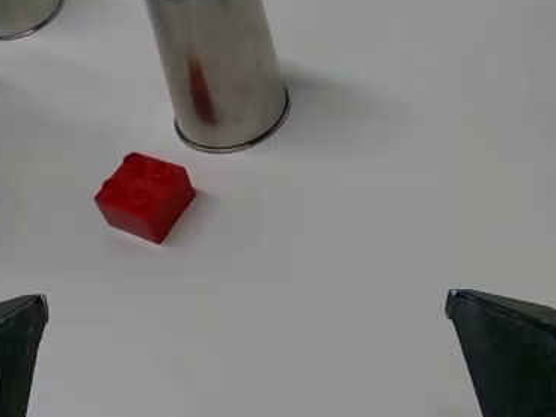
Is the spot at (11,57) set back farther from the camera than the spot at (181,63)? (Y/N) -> Y
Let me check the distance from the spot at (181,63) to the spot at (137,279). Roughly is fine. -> Roughly 4 inches
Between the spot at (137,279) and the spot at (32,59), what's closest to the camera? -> The spot at (137,279)
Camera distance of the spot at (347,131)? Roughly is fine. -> Roughly 11 inches
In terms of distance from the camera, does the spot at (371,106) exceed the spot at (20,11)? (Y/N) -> N
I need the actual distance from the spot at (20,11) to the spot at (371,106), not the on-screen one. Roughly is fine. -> Roughly 10 inches
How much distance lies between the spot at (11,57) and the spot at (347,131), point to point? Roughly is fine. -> Roughly 9 inches
